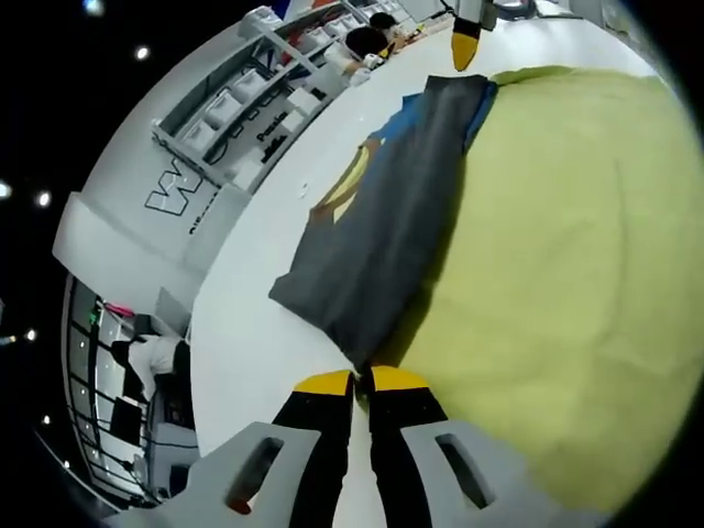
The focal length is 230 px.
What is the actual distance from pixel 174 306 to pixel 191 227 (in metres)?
0.95

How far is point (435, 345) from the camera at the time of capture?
0.11m

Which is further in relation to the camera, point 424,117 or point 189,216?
point 189,216

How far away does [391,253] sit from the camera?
0.15 metres

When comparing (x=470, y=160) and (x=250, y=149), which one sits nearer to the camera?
(x=470, y=160)

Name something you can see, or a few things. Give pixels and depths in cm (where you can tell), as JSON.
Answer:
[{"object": "garment", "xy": [385, 220], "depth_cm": 16.4}, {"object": "yellow-green template", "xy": [561, 275]}]

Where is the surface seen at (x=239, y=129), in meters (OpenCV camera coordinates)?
(-1.337, -1.527, 2.074)

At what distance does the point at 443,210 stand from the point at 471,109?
0.431 ft

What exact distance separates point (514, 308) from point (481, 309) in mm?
17

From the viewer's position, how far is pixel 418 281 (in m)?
0.13

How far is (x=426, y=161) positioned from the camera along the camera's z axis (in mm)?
170

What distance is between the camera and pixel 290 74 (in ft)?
7.06

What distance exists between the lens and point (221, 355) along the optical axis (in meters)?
0.30

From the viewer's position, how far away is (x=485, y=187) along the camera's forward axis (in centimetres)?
13.1

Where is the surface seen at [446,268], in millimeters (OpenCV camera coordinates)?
(50, 3, 125)

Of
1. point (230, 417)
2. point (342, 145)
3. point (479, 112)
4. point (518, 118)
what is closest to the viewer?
point (518, 118)

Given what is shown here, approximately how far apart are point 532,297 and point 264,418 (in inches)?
8.61

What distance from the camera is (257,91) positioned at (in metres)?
1.55
